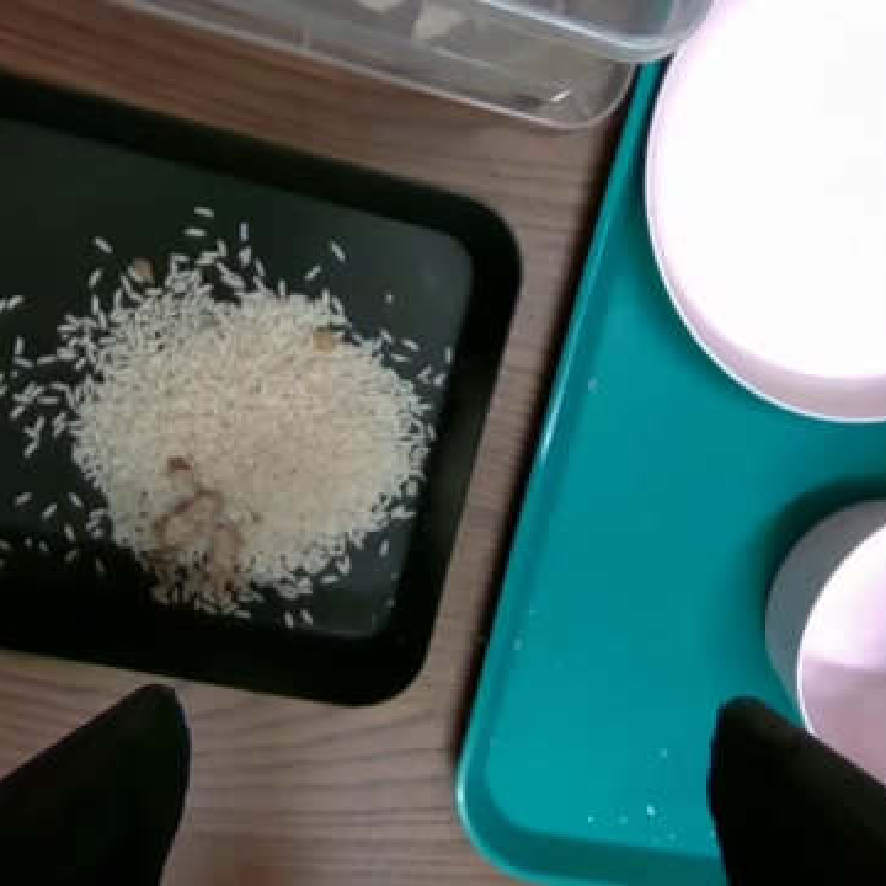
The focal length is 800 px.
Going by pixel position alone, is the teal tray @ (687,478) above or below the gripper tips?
above
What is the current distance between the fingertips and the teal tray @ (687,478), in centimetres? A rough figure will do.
26
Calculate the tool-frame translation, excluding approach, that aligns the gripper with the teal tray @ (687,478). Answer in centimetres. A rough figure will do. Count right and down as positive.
10, 9
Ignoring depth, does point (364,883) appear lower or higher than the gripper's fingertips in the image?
lower
